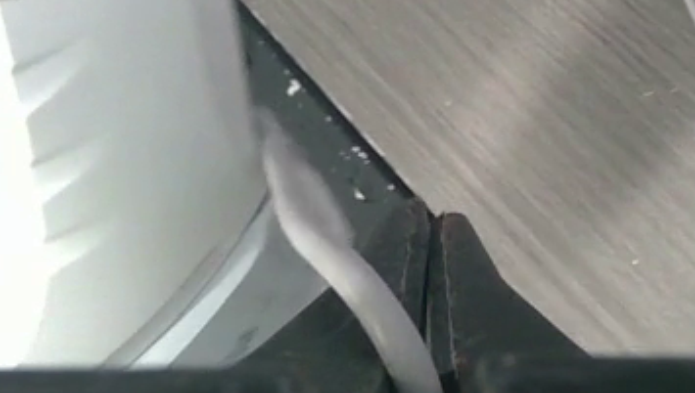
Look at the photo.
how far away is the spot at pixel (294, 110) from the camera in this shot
46.9 centimetres

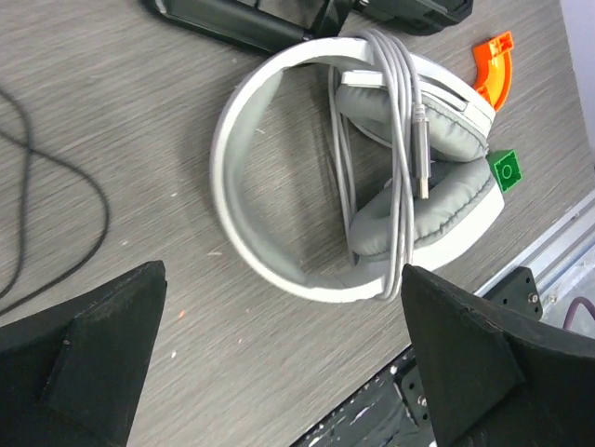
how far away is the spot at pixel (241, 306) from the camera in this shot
30.2 centimetres

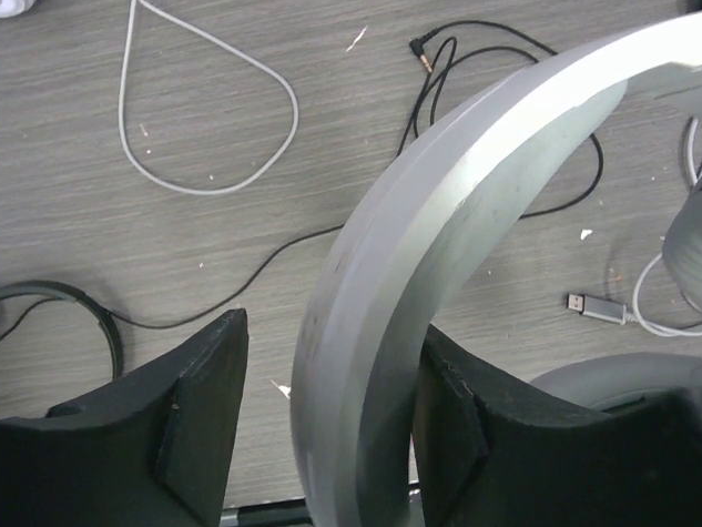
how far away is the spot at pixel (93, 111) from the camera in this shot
38.2 centimetres

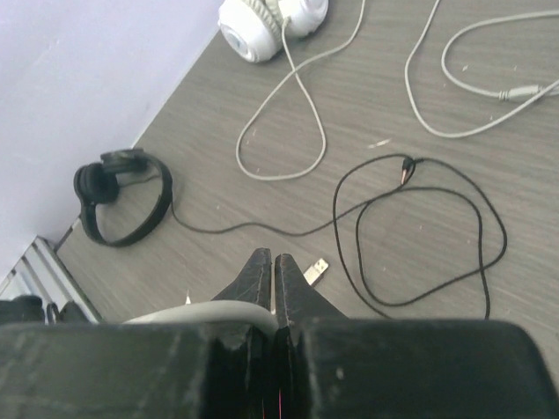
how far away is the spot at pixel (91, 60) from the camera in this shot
65.8 centimetres

